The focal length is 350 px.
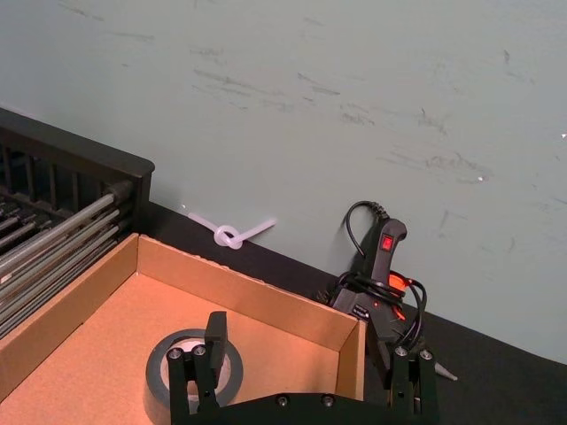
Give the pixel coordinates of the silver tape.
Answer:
(164, 363)

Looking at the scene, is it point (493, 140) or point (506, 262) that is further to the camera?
point (506, 262)

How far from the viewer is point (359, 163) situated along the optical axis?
31.6cm

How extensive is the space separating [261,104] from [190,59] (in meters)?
0.08

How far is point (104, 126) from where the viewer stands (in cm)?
38.4

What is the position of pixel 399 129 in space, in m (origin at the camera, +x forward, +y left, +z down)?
(0.292, -0.095, -0.074)

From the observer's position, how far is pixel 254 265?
363mm

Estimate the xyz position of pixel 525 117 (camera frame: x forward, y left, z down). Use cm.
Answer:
(26.0, -18.1, -7.6)

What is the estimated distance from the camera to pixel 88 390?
214 millimetres

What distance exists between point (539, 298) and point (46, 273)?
0.41 m

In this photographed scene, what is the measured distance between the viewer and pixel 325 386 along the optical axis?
0.26 metres

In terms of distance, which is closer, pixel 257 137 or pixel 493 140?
pixel 493 140

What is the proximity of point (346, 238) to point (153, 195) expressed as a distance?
0.749ft

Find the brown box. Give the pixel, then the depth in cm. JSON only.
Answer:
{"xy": [267, 297], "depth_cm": 28.7}

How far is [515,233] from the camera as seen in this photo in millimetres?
301

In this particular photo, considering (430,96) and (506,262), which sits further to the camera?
(506,262)

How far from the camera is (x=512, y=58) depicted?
24.7 centimetres

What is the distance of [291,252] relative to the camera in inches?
15.15

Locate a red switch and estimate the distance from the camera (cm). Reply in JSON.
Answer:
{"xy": [387, 243], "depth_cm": 30.4}

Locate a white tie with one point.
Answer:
[231,234]

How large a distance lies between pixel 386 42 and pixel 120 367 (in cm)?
30.4
